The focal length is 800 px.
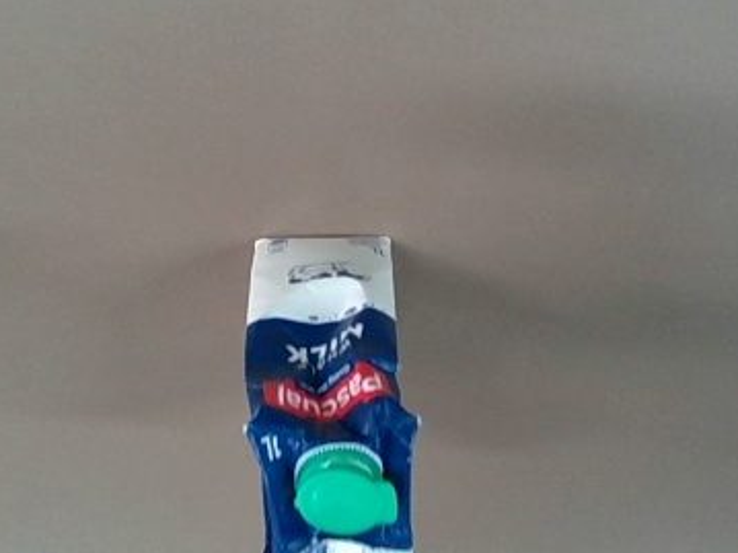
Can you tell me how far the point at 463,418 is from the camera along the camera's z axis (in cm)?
48.7

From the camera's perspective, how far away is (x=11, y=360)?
1.516ft

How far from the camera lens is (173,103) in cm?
40.5

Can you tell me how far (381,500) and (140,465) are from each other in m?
0.273

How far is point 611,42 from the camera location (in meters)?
0.400

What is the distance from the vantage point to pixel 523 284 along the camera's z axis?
1.483 ft

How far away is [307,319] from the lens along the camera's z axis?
1.124 ft

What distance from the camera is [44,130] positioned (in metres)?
0.408

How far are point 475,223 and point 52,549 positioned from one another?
0.353 metres

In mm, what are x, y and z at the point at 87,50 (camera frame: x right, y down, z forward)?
(-140, -112, 393)

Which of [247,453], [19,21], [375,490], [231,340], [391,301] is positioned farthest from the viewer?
[247,453]

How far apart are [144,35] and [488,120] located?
178mm

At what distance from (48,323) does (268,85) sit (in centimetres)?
18.9

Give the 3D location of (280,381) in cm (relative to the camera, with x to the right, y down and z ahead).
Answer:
(-3.4, 4.0, 30.1)

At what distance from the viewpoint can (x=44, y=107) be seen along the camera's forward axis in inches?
15.90

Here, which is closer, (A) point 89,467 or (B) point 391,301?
(B) point 391,301

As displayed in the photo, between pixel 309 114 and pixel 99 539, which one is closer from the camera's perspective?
pixel 309 114

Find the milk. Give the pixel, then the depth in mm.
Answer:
(331, 451), 272 mm
